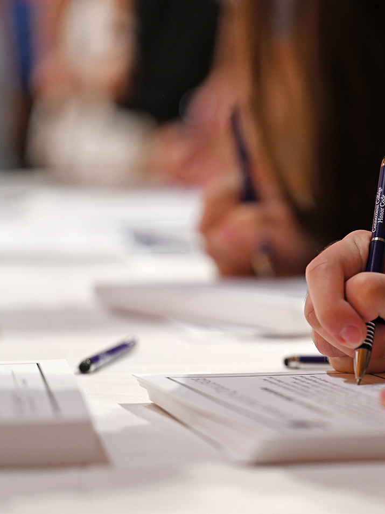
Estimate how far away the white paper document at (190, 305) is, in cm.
142.5
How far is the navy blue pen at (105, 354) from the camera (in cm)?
121.3
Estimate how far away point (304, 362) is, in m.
1.18
